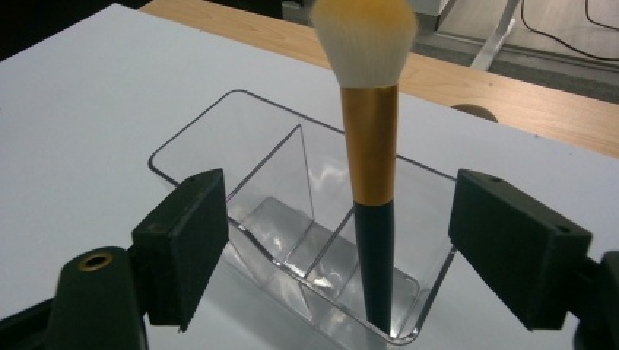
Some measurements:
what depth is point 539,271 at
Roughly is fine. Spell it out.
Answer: six centimetres
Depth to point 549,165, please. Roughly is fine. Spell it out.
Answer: twenty-four centimetres
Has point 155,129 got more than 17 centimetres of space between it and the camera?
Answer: yes
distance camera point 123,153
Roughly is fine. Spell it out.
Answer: twenty-nine centimetres
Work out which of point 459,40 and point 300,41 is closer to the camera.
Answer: point 300,41
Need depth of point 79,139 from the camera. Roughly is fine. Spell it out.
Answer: thirty-one centimetres
